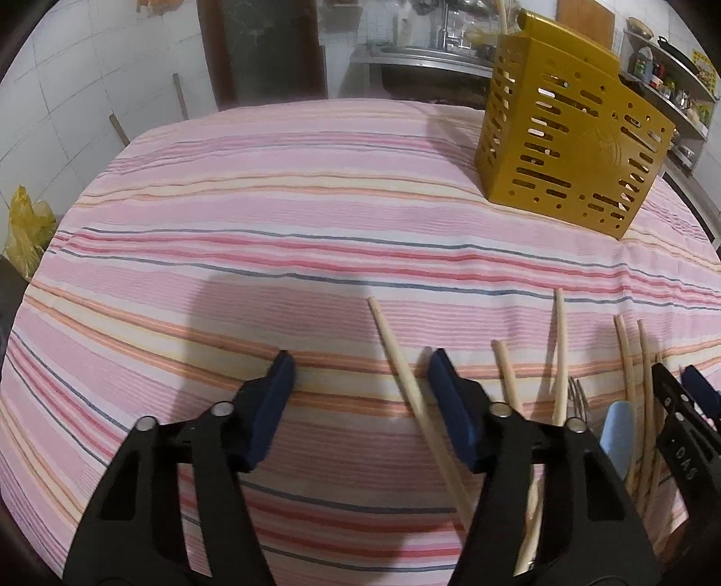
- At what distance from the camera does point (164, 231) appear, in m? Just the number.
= 0.168
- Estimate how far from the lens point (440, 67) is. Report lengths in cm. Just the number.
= 63.8
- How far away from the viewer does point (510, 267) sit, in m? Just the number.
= 0.147
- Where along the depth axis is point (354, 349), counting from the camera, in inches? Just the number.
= 4.8
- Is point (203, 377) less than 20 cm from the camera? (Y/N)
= Y
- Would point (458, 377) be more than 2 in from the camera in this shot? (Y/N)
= Y
